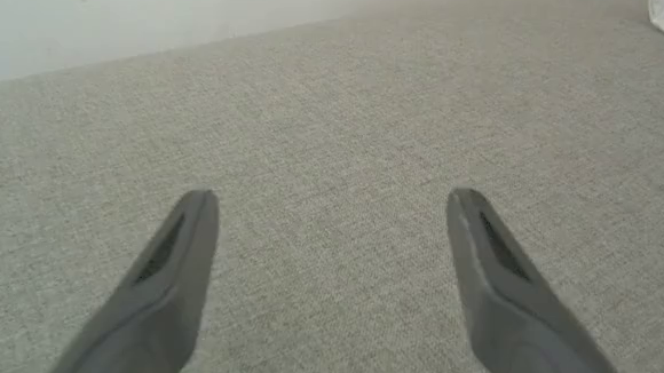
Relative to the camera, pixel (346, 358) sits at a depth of 0.164 meters.
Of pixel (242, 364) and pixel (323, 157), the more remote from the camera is pixel (323, 157).
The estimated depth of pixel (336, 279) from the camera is 0.185 meters.
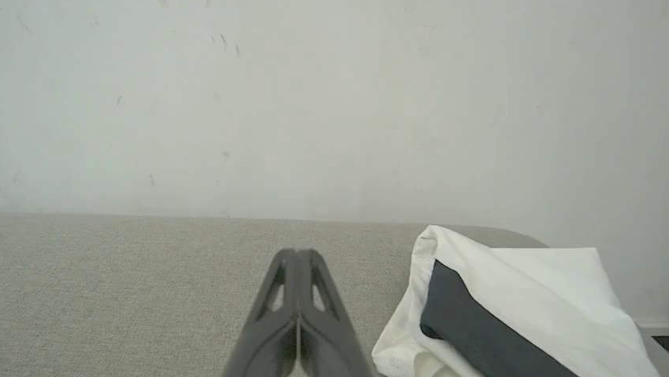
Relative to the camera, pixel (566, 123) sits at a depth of 0.634 meters.
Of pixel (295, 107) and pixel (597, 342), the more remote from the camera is pixel (295, 107).
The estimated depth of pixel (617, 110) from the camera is 0.631 meters.
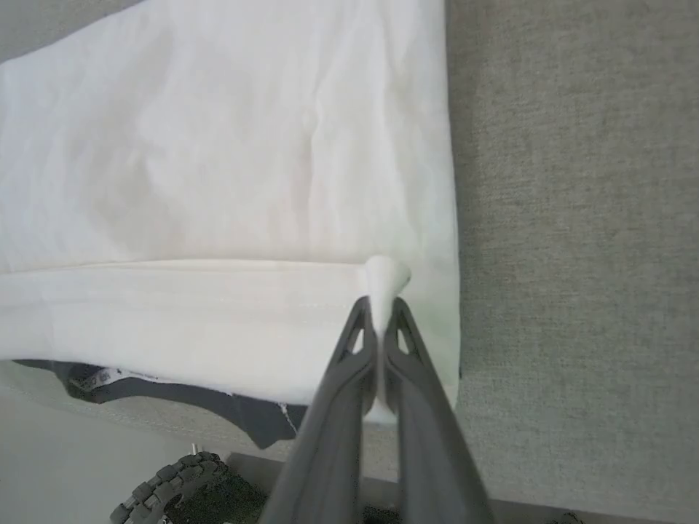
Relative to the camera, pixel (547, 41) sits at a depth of 0.120 meters.
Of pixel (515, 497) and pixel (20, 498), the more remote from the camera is pixel (20, 498).
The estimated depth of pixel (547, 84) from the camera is 0.120 meters.
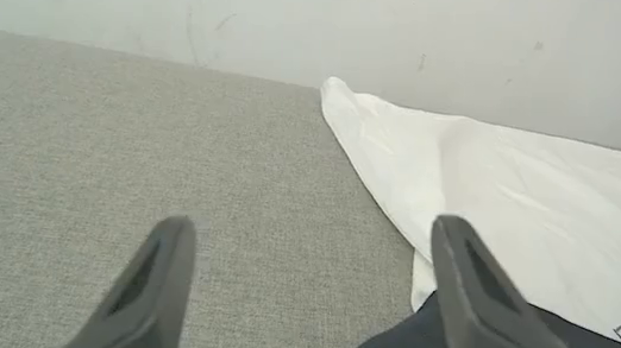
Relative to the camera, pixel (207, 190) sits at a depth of 0.344 meters.
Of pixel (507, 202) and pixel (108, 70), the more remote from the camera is pixel (108, 70).
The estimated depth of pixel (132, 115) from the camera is 0.407 meters.
